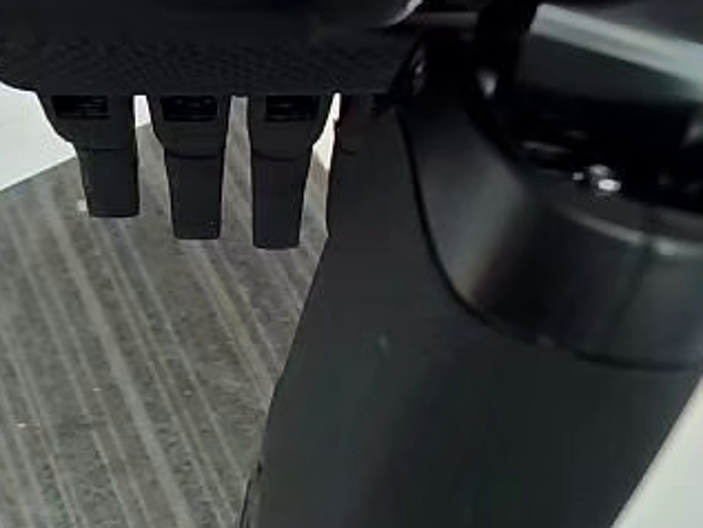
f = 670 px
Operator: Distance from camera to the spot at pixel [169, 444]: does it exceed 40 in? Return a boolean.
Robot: false
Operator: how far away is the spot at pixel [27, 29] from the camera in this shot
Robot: roughly 2.3 in
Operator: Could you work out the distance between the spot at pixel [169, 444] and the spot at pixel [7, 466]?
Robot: roughly 5.6 in
